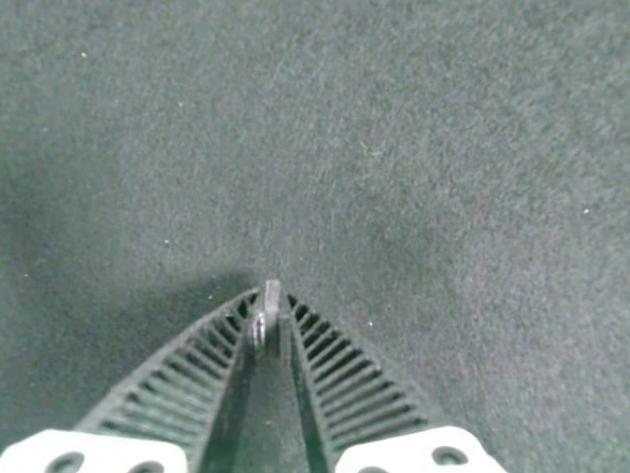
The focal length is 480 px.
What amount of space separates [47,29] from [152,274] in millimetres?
85

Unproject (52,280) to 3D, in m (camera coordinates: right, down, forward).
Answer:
(-0.080, 0.013, 0.148)

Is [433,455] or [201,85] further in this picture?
[201,85]

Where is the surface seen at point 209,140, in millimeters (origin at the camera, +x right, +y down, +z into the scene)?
(-31, -28, 142)

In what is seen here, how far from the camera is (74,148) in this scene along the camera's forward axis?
0.149 meters

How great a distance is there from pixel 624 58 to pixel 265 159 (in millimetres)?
97

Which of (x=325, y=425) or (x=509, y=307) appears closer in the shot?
(x=325, y=425)

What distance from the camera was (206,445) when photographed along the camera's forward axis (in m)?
0.081

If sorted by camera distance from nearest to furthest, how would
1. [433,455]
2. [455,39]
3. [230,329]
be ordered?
[433,455] < [230,329] < [455,39]

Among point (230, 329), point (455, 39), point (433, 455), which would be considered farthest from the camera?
point (455, 39)

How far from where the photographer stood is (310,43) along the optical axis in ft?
0.455

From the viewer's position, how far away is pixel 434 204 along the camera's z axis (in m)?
0.130

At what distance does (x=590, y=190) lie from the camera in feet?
0.405

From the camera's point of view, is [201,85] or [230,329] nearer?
[230,329]

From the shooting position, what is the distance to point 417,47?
0.438ft

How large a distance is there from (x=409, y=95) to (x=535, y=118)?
1.31 inches

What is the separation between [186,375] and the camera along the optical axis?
9.4 cm

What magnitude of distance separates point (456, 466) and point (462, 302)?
2.31 inches

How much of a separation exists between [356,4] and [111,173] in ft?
0.284

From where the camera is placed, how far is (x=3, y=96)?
0.509ft

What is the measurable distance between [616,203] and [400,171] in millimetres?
54

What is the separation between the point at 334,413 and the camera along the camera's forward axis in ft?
0.284

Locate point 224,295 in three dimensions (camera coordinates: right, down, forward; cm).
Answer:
(-2.6, 1.7, 13.9)
